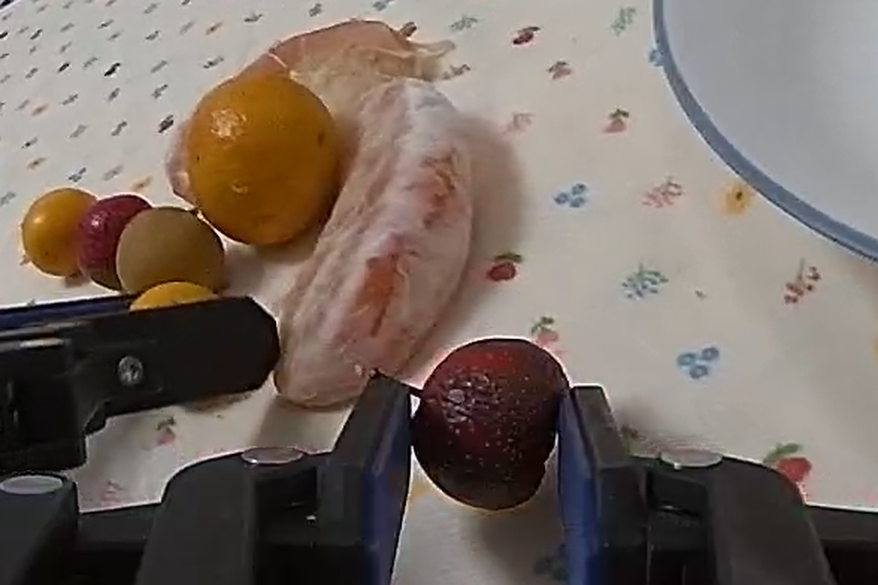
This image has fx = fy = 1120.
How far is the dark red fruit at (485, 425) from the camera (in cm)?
14.4
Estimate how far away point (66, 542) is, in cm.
8.4
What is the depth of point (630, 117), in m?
0.239
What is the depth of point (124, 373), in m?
0.162
